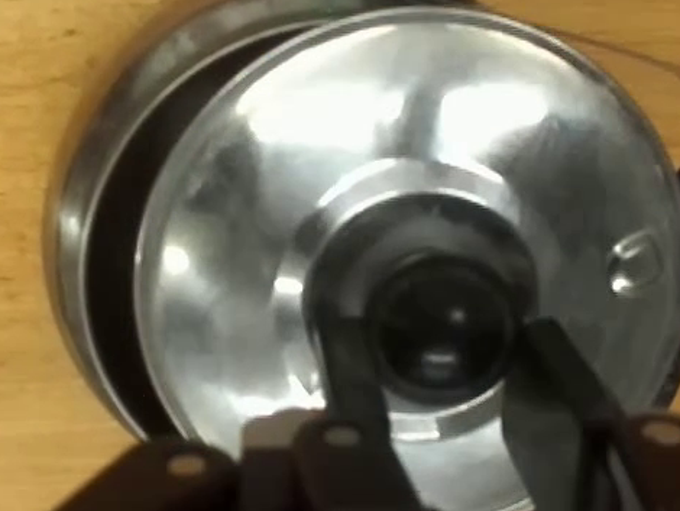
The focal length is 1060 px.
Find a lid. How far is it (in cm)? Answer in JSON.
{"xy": [423, 133], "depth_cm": 17.1}
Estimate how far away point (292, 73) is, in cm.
17.1
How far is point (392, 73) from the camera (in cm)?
17.0
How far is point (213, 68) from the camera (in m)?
0.180
